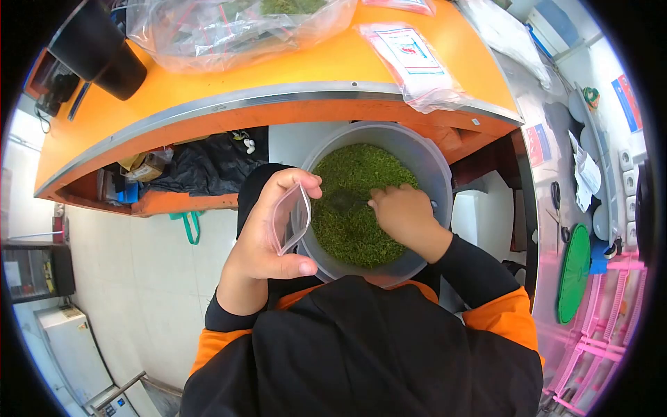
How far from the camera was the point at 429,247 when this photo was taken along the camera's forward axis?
9.99 inches

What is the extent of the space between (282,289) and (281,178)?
0.893ft

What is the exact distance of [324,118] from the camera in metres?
0.241

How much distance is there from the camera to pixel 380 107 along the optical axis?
0.234m

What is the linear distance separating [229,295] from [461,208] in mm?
601

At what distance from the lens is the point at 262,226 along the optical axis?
172 millimetres

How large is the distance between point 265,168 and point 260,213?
76.9 centimetres

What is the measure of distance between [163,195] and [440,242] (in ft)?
3.961

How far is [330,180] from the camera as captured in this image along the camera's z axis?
0.427 meters

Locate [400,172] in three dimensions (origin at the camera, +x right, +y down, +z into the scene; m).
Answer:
(0.140, -0.077, 0.387)

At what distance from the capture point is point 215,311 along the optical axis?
0.836ft

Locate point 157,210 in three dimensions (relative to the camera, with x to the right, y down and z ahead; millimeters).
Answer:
(-913, -10, 889)

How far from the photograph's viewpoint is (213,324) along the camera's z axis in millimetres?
254

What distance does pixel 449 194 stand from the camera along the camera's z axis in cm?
30.7

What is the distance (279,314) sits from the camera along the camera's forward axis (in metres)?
0.231

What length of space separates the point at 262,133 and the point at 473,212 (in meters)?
0.884

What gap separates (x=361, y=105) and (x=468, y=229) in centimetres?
51.8

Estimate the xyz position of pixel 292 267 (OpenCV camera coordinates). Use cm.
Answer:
(-2.5, 4.0, 15.3)
